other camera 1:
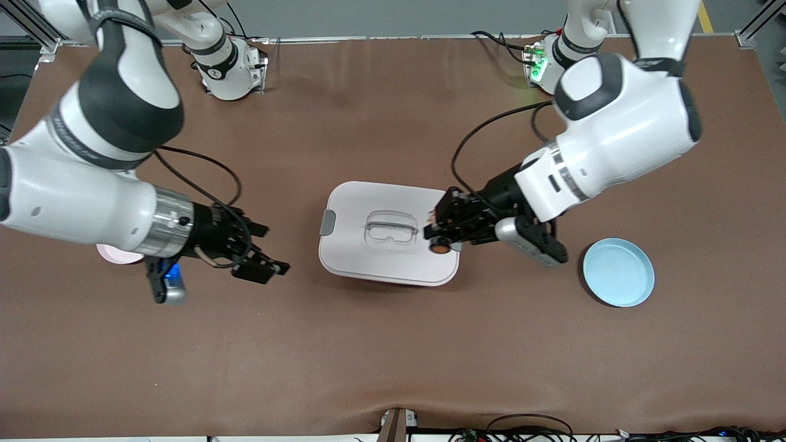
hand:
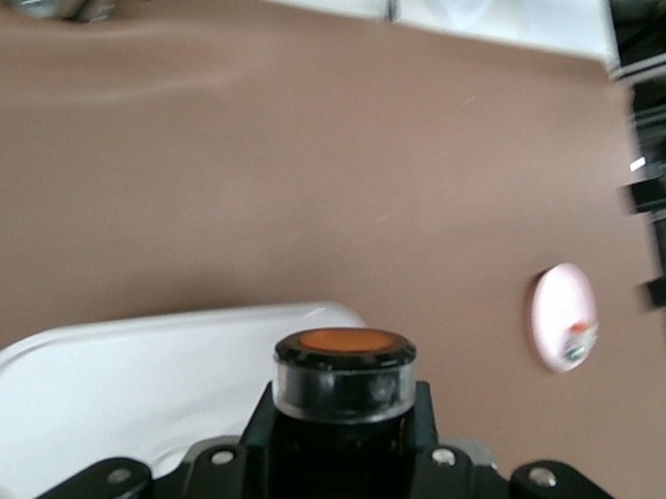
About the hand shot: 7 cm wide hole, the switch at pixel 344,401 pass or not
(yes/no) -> yes
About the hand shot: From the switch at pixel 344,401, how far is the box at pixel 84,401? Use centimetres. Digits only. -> 31.3
